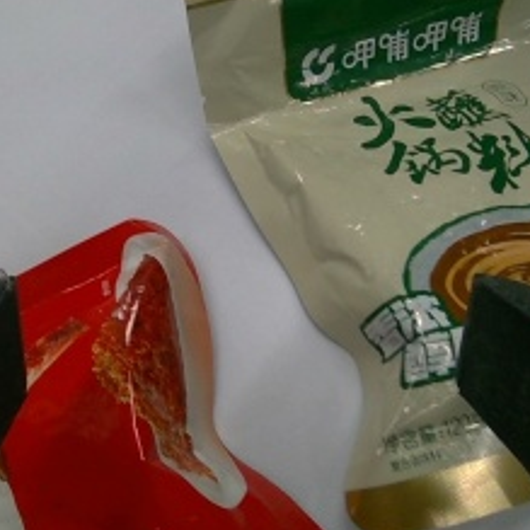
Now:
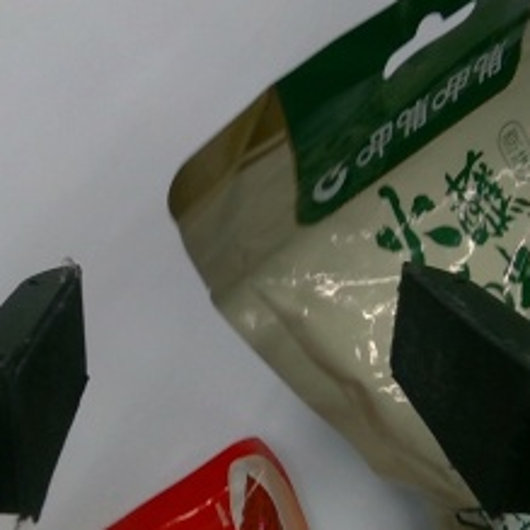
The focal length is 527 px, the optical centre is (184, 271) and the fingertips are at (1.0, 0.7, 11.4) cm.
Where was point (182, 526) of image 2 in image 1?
[70, 295]
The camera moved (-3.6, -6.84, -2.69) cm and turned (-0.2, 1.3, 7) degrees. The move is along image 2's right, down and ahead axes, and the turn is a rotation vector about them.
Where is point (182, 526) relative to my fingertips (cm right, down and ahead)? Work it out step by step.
Match in image 1: (70, 295)
Lens distortion: small
Without the rotation = (70, 295) rotated by (0.2, -1.3, -7) degrees = (61, 308)
Parallax in y = 308 − 526 = -218 px
Pixels from centre = 308 − 271 = 37 px
Depth = (focal length × move down − pixels from centre × move ahead) / parallax = (527 × (-6.84) − 37 × (-2.69)) / (-218) = (-3604.68 − (-99.53)) / (-218) = -3505.15 / (-218) = 16.1 cm
Right of the camera = (x − centre x) × depth / focal length = (182 − 184) × 16.1 / 527 = -0.1 cm
Down from the camera = (y − centre y) × depth / focal length = (526 − 271) × 16.1 / 527 = 7.8 cm
Offset = (right, down, depth) − fingertips = (-0.1, 7.8, 16.1) − (1.0, 0.7, 11.4) = (-1.1, 7.1, 4.7) cm
If I closed now, would that point be between the fingertips? no
